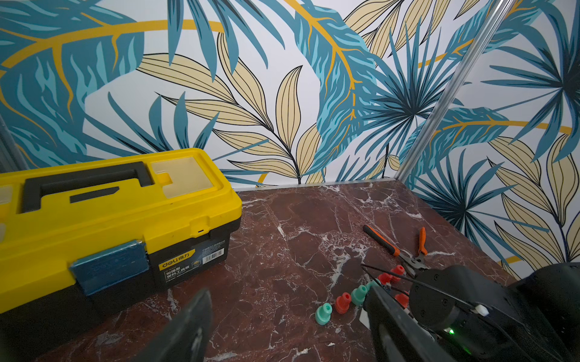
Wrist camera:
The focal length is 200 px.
left or right the toolbox at (109, 203):
left
